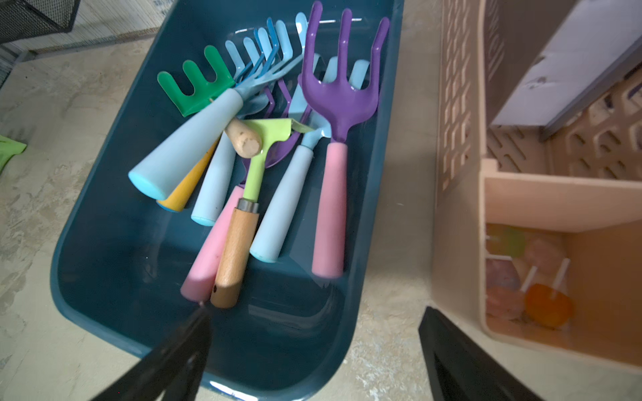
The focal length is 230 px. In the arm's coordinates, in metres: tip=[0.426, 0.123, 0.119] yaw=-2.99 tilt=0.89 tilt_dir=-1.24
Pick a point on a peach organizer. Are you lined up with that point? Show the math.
Peach organizer: pixel (520, 194)
Going straight down, the gripper lands at: (345, 315)
Gap right in the image ≈ 0.099 m
Gap up in the image ≈ 0.056 m
Image right, in the arm's axes = (cos(yaw), sin(yaw)) = (cos(-2.99), sin(-2.99)) = (-0.989, -0.151)
Image up, in the arm's axes = (-sin(yaw), cos(yaw)) = (0.151, -0.989)
Move = gap right * image right + gap up * image up = 0.099 * (-0.989, -0.151) + 0.056 * (0.151, -0.989) = (-0.089, -0.070) m
New position = tip + move = (0.426, 0.123) + (-0.089, -0.070) = (0.337, 0.053) m
Length of the move = sqrt((-0.089)^2 + (-0.070)^2) = 0.113 m
Lined up (within 0.02 m)? 0.113 >= 0.02, so no
